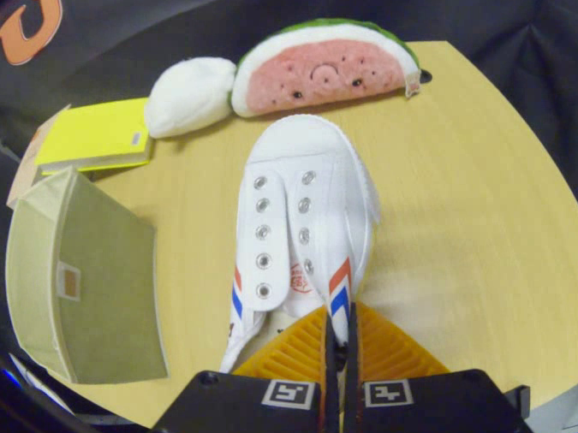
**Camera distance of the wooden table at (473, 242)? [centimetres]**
It's 21.1 centimetres away.

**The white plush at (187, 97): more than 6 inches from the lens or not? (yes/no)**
Yes

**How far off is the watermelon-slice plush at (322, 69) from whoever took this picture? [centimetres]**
The watermelon-slice plush at (322, 69) sits about 27.6 centimetres away.

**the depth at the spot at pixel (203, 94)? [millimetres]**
It's 318 millimetres away.

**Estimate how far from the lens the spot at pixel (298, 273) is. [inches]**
The spot at pixel (298, 273) sits about 5.6 inches away.

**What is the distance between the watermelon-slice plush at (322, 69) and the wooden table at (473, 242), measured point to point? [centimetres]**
I'd say 27.0 centimetres.

